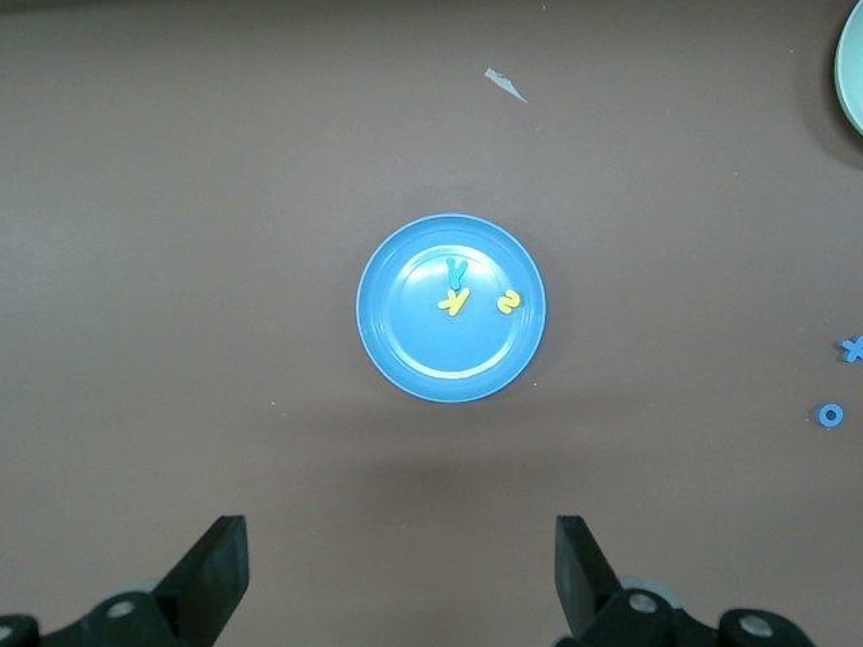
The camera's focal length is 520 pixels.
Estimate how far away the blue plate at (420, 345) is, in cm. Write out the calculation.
Physical size ≈ 19.7 cm
Edges: (356, 308), (545, 308)
Size in pixels = 545 - 356 = 189 px
Distance from the camera = focal length * physical size / size in pixels = 520 * 19.7 / 189 = 54.2 cm
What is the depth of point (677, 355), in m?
0.561
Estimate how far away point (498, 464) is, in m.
0.578
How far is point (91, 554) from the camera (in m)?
0.608
